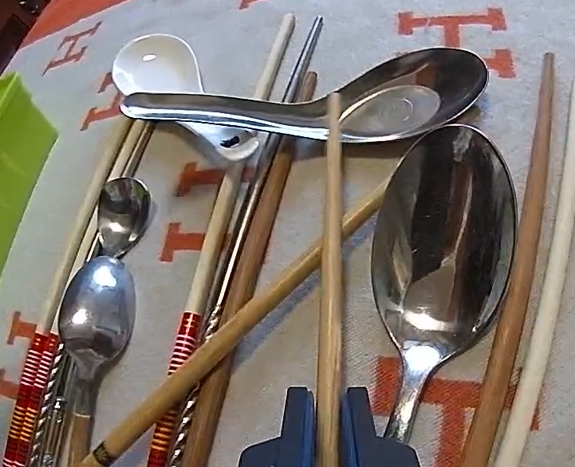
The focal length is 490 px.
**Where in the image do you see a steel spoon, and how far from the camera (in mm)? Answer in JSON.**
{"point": [380, 107], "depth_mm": 172}

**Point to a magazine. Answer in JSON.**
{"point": null}

